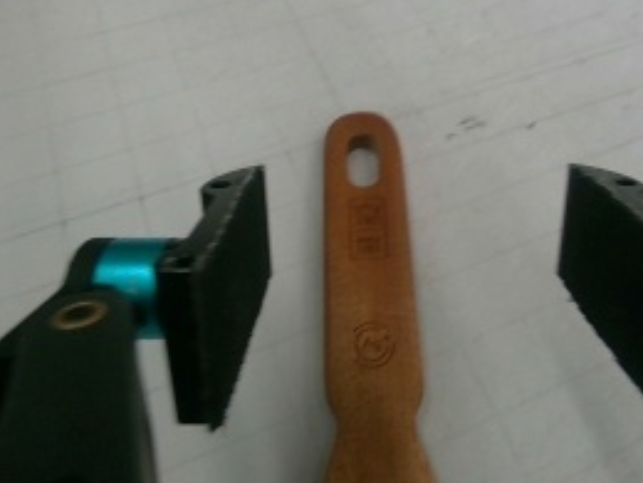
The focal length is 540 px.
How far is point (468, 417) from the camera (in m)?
0.134
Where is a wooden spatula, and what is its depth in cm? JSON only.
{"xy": [374, 365], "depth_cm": 13.2}
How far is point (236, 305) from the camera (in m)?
0.081
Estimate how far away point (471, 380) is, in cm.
13.9
